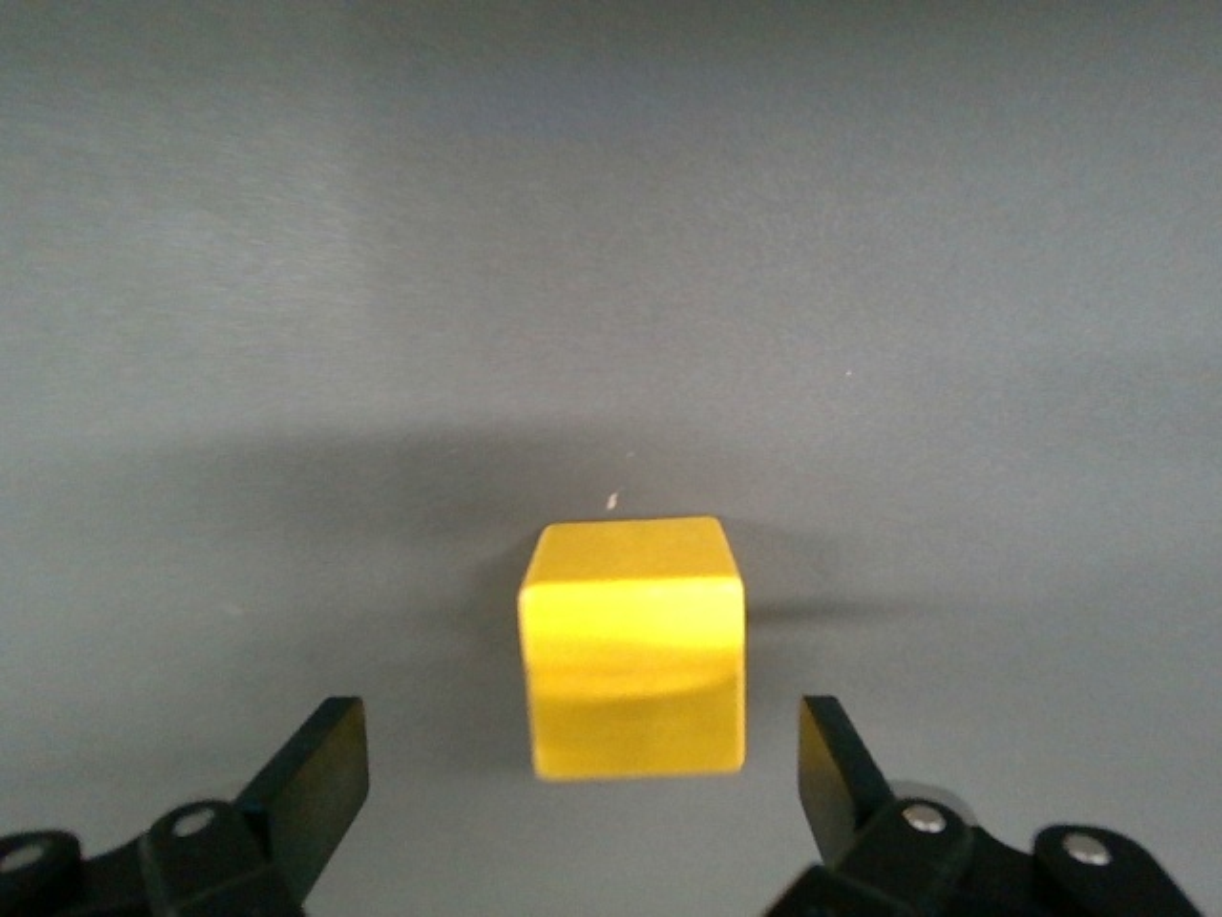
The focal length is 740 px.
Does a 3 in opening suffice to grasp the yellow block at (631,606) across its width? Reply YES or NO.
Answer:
YES
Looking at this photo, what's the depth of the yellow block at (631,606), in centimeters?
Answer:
That's 15.8 cm.
